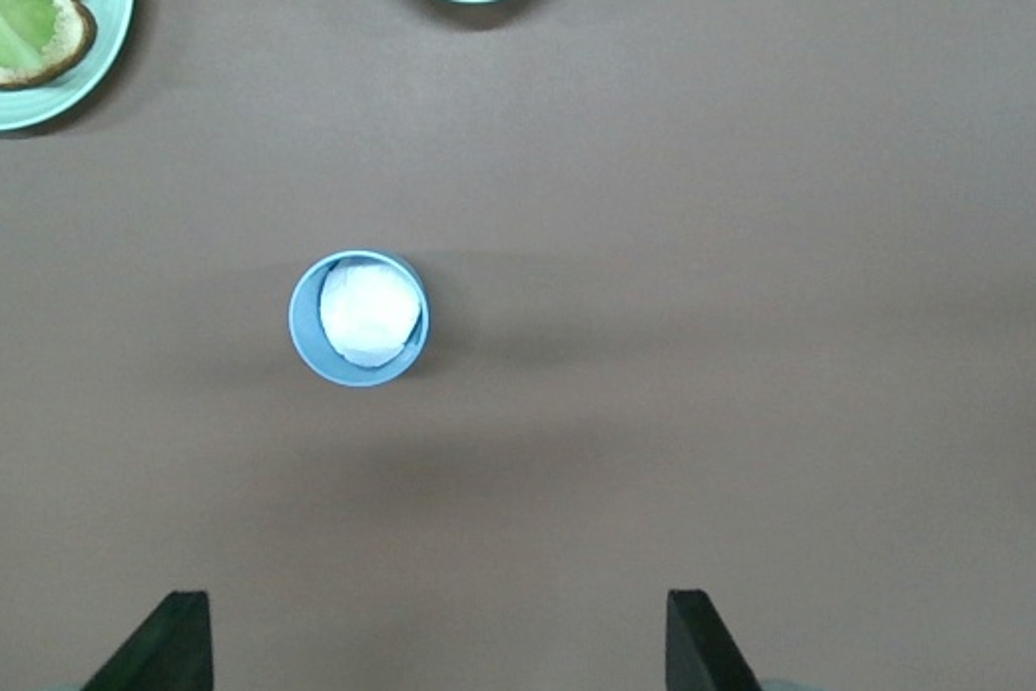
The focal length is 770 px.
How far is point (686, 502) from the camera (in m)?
0.58
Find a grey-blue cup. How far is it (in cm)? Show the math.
Location: (313, 345)
Endpoints: (359, 249), (359, 385)
Apparent size = 385 - 249 = 136 px
Real size: about 9.0 cm
Distance = focal length * real size / apparent size = 770 * 9.0 / 136 = 51.0 cm
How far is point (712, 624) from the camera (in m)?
0.13
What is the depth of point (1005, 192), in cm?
55.0
